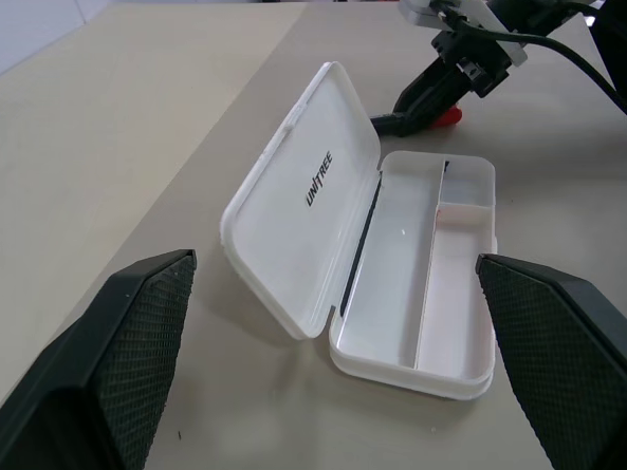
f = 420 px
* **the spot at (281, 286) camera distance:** 8.1 in
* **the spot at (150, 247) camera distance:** 12.2 in
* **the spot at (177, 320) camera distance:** 3.5 in
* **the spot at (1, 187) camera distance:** 14.7 in
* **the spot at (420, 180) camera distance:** 13.0 in
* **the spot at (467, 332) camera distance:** 9.3 in
